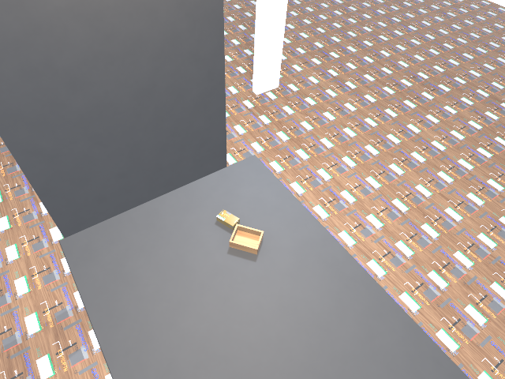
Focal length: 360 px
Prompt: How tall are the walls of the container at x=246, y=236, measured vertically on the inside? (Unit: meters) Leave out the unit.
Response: 0.02

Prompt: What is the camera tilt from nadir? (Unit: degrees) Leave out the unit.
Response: 41

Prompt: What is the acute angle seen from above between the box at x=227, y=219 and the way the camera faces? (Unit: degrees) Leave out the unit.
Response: 58

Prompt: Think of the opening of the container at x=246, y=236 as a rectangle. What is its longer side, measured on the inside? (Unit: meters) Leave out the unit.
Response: 0.07

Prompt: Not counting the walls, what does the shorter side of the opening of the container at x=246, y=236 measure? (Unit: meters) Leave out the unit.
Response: 0.05

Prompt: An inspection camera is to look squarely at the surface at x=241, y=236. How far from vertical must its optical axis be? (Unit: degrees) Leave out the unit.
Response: 1

